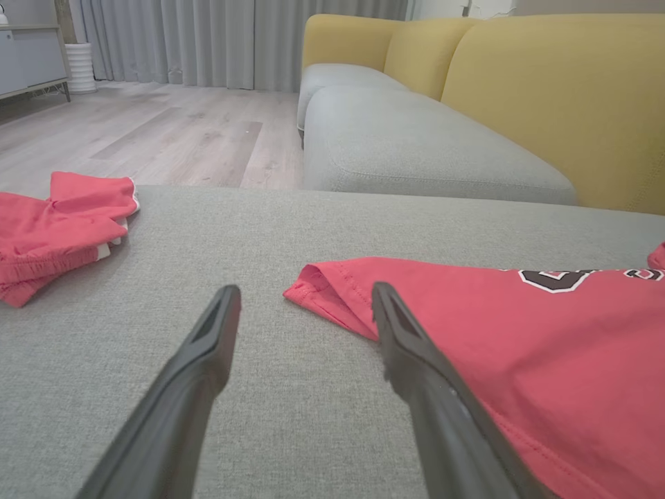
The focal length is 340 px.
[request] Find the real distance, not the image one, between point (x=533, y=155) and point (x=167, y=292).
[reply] ~917 millimeters.
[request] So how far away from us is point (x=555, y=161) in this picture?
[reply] ~892 millimeters.
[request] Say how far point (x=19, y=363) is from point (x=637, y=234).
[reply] ~660 millimeters.
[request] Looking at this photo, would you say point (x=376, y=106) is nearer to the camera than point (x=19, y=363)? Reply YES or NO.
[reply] NO.
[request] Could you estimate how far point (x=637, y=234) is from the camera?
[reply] ~457 millimeters.
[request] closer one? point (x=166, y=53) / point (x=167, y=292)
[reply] Point (x=167, y=292).
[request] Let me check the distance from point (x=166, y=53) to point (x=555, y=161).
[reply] ~3721 millimeters.
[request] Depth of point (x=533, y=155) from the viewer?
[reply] ~877 millimeters.
